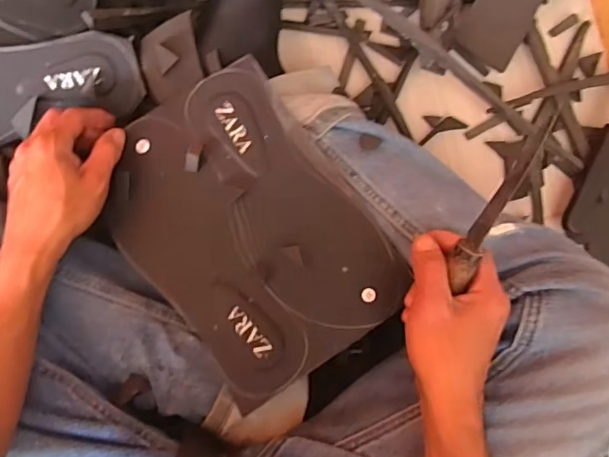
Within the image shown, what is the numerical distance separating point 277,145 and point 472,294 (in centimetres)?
19.2

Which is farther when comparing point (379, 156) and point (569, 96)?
point (569, 96)

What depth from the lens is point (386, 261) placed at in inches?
17.29

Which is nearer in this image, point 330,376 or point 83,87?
point 83,87

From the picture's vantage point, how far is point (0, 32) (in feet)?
1.38

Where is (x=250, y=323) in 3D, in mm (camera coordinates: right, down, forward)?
(-45, 76, 431)

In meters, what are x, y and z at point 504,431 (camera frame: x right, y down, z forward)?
(0.142, 0.144, 0.402)

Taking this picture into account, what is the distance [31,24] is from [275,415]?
1.285 ft

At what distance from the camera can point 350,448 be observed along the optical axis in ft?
1.39

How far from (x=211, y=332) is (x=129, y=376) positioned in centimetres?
8.0

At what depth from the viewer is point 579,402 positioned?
1.289 feet

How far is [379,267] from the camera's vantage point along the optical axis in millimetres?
439

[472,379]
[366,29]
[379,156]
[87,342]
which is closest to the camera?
[472,379]

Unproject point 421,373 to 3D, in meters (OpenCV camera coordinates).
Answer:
(0.078, 0.097, 0.372)

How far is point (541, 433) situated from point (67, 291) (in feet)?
1.21

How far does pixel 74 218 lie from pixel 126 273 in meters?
0.09

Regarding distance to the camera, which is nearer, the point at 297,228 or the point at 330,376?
the point at 297,228

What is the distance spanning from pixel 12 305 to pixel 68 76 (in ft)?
0.66

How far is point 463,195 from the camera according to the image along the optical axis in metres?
0.47

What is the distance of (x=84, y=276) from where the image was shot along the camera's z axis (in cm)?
41.7

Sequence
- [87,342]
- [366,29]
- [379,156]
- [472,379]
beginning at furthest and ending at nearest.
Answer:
[366,29] > [379,156] > [87,342] > [472,379]

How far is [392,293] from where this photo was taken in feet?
1.44

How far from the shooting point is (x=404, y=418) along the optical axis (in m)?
0.42
